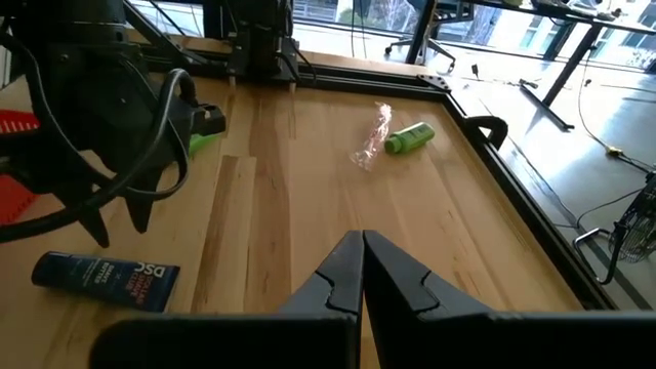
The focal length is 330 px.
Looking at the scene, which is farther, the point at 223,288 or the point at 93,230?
the point at 223,288

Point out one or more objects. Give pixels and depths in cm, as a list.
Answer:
- tube (104, 279): 27.3 cm

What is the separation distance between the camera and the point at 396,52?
327.9 centimetres

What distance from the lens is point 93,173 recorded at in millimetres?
205

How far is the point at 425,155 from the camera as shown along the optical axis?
21.03 inches

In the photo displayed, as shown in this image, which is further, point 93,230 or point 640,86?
point 640,86

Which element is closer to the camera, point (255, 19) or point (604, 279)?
point (255, 19)

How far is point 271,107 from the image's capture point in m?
0.56

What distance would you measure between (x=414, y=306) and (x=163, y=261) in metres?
0.32

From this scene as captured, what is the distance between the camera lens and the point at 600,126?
9.530ft

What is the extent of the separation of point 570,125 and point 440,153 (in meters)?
2.93

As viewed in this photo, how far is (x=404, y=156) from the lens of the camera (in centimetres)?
52.0

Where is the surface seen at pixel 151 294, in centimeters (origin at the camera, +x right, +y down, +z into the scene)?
(-15.3, 9.3, 27.4)

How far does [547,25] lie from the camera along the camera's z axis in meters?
3.50

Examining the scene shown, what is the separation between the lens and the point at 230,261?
329 millimetres

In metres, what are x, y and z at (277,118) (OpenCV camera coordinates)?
(-0.093, -0.106, 0.537)

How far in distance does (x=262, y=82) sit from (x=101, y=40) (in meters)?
0.43

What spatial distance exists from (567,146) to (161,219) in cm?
297.9
